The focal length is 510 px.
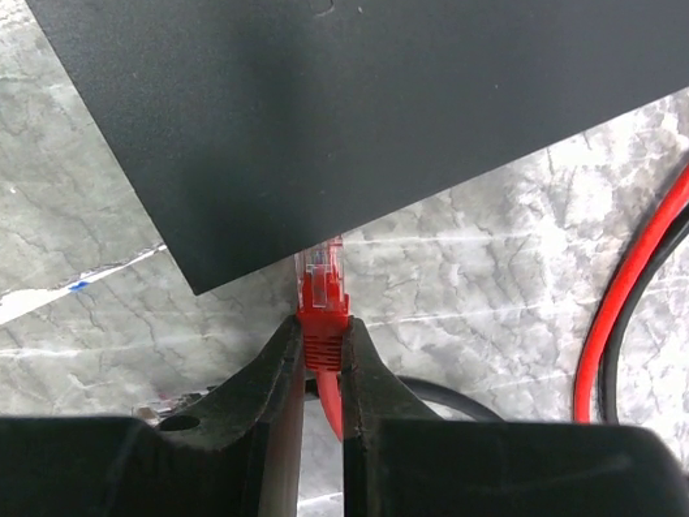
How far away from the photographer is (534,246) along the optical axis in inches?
6.55

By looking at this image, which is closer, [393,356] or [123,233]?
[123,233]

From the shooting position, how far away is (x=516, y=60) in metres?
0.11

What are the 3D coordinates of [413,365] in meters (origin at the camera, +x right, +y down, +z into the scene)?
(0.024, 0.037, 0.176)

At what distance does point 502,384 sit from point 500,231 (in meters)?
0.07

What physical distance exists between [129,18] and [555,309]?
158 millimetres

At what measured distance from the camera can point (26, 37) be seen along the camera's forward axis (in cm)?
10.5

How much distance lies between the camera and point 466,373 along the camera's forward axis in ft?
0.60

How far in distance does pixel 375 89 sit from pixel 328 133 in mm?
13

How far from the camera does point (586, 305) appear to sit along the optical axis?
0.610 ft

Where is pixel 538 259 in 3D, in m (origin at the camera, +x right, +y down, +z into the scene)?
(0.064, 0.000, 0.170)

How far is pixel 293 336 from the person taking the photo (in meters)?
0.12

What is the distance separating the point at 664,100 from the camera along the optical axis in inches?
6.10

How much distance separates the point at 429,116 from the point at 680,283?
14.5 cm

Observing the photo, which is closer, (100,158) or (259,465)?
(259,465)

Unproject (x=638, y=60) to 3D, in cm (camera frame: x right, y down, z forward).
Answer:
(6.7, -4.5, 11.7)

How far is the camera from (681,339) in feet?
0.69

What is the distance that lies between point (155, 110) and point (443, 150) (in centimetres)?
6.1

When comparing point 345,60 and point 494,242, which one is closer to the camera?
point 345,60

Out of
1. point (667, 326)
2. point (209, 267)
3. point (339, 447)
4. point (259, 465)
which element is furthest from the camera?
point (667, 326)

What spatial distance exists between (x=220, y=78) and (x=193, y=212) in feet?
0.09

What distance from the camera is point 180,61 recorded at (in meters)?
0.10

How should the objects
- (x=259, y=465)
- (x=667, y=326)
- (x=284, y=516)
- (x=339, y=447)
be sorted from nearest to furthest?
(x=259, y=465) < (x=284, y=516) < (x=339, y=447) < (x=667, y=326)
